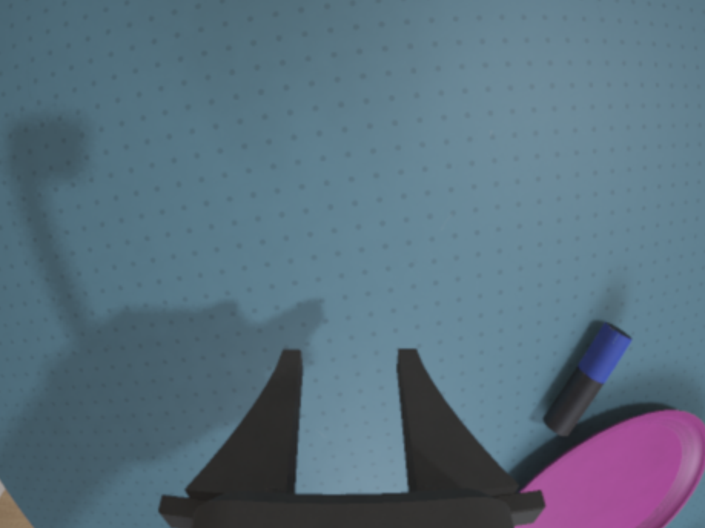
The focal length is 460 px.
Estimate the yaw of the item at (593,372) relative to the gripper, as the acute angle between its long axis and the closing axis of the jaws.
66 degrees.
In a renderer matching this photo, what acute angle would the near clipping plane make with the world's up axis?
70 degrees.
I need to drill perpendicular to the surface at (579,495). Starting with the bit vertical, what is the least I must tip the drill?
0 degrees.
